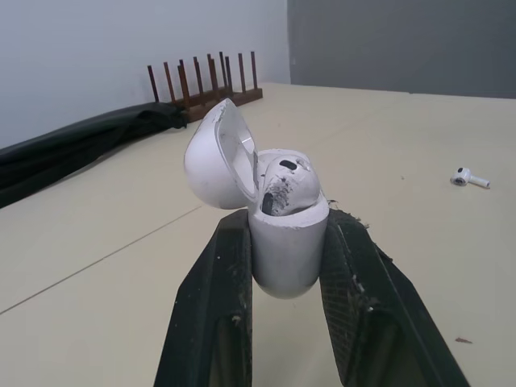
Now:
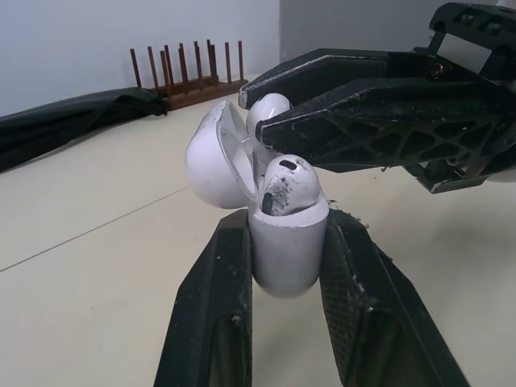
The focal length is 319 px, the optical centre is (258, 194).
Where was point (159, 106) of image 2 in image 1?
[178, 118]
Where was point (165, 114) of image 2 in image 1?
[185, 127]
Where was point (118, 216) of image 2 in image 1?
[150, 228]
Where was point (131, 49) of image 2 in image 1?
[149, 66]
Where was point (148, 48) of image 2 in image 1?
[164, 64]
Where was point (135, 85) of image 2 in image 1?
[153, 100]
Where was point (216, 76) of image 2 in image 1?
[230, 87]
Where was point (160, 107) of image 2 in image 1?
[180, 120]
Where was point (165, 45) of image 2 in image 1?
[180, 60]
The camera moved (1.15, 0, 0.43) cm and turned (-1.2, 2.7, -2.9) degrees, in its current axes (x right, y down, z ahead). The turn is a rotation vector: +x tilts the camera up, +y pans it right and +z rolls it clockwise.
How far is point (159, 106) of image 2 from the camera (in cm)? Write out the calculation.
Same point in image 1: (178, 118)
Lens distortion: small
Corrected for the turn = (178, 118) rotated by (1.2, -2.7, 2.9) degrees = (166, 105)
Shift in x = 166 - 159 = 7 px, too small to triangulate
Depth ~ 54.8 cm
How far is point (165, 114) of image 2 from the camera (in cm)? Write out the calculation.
Same point in image 1: (185, 127)
Lens distortion: small
Corrected for the turn = (185, 127) rotated by (1.2, -2.7, 2.9) degrees = (172, 115)
Shift in x = 172 - 165 = 7 px, too small to triangulate
Depth ~ 55.3 cm
